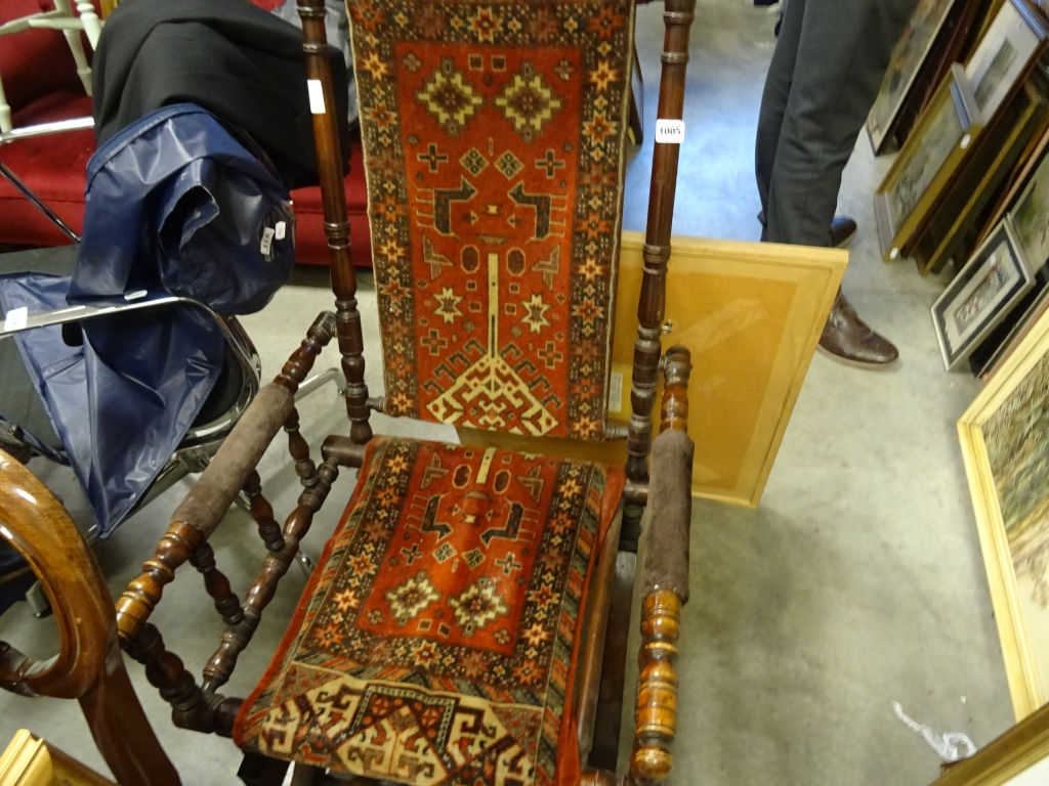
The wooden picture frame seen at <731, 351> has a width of 0.6 meters.
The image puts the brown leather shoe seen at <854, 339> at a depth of 2.4 meters.
